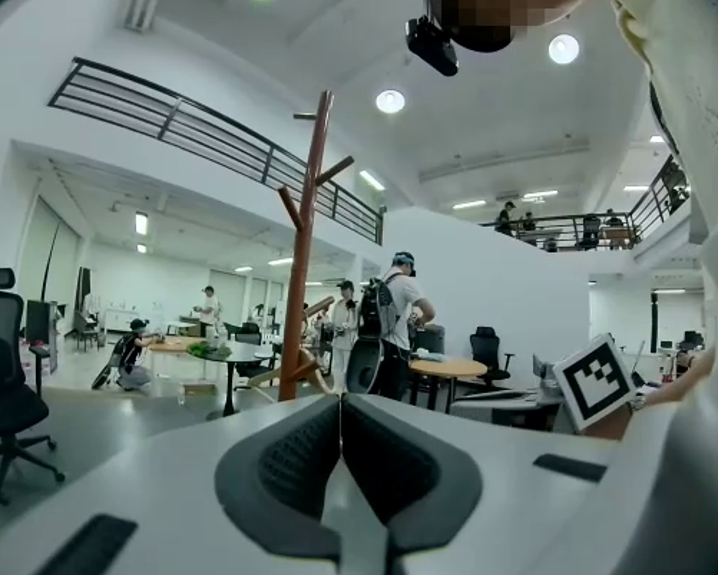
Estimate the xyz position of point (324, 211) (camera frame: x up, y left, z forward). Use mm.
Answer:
(1503, 664, 4099)

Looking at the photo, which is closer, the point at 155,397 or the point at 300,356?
the point at 300,356

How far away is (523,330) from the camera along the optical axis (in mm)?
3312

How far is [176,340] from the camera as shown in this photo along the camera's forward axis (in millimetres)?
2721

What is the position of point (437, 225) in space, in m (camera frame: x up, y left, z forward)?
(1.353, -1.741, 4.582)

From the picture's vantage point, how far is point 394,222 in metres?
5.335

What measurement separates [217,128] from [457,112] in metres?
5.415

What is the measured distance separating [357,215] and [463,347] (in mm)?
3591

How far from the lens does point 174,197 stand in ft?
7.698

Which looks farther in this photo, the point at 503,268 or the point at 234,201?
the point at 503,268

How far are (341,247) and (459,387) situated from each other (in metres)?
3.405

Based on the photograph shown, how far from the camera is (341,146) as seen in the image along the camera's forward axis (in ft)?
15.393

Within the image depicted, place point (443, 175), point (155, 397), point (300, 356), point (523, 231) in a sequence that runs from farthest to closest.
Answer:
point (443, 175) → point (523, 231) → point (155, 397) → point (300, 356)

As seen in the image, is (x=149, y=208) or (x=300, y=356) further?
(x=149, y=208)

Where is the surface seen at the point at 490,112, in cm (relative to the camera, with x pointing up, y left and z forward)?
(437.9, -339.6, 419.2)

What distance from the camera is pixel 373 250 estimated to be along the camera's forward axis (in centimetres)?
520.2

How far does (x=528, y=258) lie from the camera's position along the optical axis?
3446 millimetres

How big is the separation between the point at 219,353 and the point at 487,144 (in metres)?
7.782

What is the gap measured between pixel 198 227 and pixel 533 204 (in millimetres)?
10814

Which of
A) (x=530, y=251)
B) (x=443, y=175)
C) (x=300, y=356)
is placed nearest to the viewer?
(x=300, y=356)

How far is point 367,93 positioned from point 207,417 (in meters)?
6.544

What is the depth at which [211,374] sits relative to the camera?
3368 mm

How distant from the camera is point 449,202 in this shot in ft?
27.527
